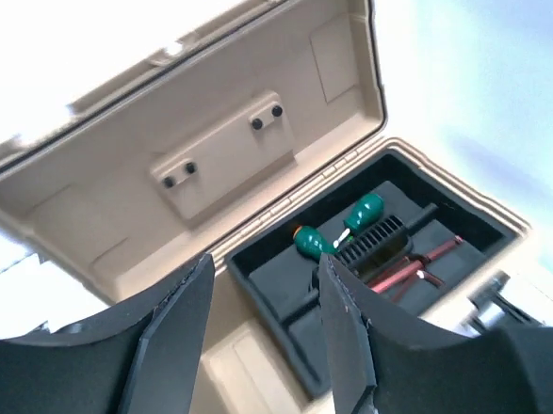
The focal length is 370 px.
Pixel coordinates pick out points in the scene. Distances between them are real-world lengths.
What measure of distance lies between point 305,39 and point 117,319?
38.8cm

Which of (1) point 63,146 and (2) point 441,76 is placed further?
(2) point 441,76

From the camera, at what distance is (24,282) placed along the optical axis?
77.8cm

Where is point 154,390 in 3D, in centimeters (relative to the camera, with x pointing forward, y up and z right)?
(8.0, -4.1, -2.7)

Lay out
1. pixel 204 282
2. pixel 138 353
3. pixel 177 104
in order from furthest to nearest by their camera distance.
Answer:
pixel 177 104 > pixel 204 282 > pixel 138 353

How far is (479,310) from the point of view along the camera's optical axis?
1.257 ft

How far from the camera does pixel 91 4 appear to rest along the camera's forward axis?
0.60m

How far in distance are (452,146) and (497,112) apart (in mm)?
112

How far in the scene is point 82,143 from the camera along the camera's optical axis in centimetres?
34.0

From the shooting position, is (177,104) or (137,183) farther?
(137,183)

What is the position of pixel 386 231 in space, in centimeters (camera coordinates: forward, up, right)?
(43.8, -3.0, 13.2)

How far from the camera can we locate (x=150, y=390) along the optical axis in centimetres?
7.8

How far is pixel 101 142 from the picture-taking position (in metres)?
0.35

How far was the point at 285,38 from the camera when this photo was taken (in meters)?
0.39

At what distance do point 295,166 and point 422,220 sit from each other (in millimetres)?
181

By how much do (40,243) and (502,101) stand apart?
531 millimetres

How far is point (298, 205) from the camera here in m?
0.49

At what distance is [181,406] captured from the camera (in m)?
0.10

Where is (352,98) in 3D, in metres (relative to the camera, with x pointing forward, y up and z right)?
(0.494, 0.145, 0.102)

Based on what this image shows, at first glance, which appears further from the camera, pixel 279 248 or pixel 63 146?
pixel 279 248

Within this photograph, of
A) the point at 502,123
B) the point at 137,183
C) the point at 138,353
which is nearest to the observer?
the point at 138,353

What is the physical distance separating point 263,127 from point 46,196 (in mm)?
235

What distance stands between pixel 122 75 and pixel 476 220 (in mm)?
406
